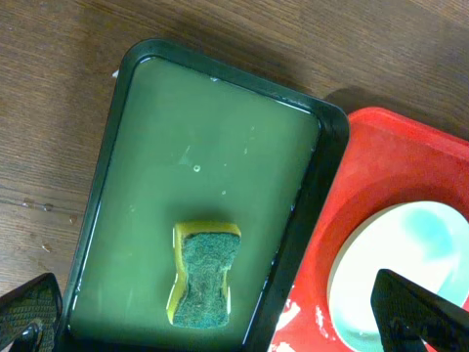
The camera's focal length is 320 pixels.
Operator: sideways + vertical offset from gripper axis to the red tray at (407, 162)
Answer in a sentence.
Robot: It's 200 mm to the right and 61 mm down.
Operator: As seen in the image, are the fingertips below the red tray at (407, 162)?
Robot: Yes.
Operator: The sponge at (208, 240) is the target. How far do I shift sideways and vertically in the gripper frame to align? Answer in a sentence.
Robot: The alignment correction needed for the sponge at (208, 240) in the gripper's frame is 8 mm to the left and 93 mm down.
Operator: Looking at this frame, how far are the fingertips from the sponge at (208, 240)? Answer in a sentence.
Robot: It measures 173 mm.
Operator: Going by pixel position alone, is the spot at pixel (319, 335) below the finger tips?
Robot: Yes.
